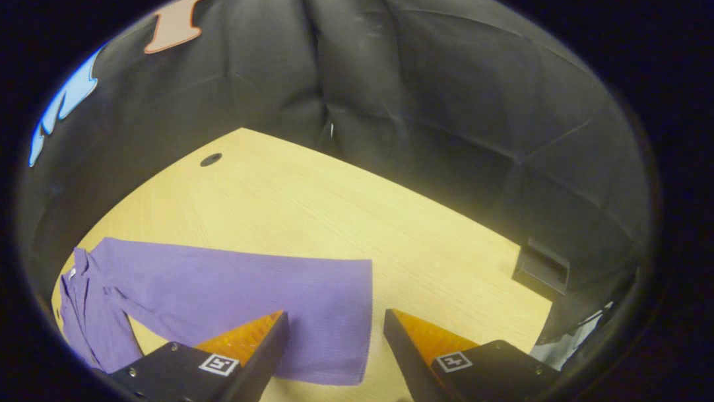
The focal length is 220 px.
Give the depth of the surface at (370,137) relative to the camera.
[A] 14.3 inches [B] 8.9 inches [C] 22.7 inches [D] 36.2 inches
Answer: C
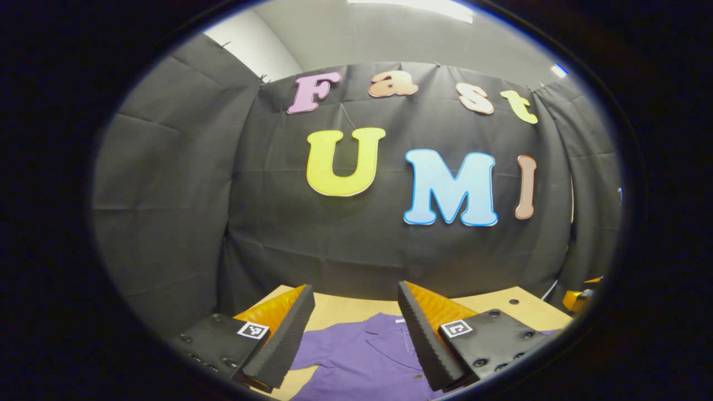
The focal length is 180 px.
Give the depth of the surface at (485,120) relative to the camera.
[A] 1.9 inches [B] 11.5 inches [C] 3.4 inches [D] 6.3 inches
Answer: B
